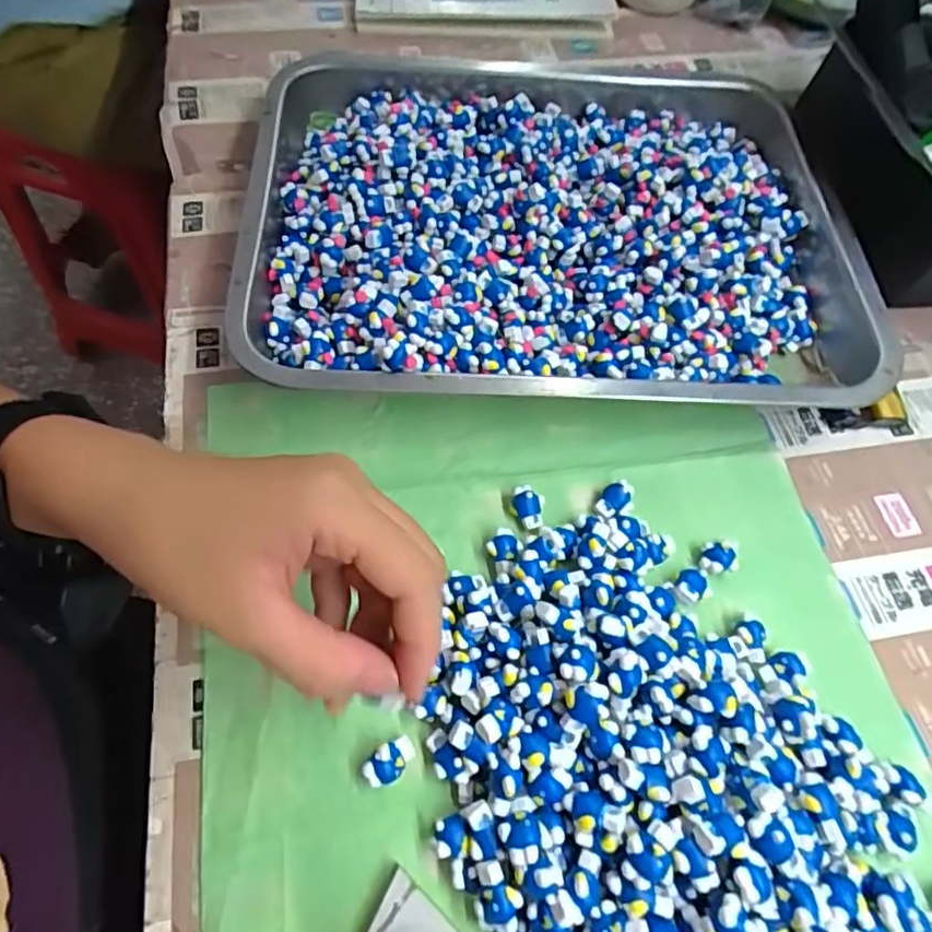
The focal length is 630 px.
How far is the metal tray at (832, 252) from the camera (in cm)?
39.2
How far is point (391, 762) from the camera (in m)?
0.249
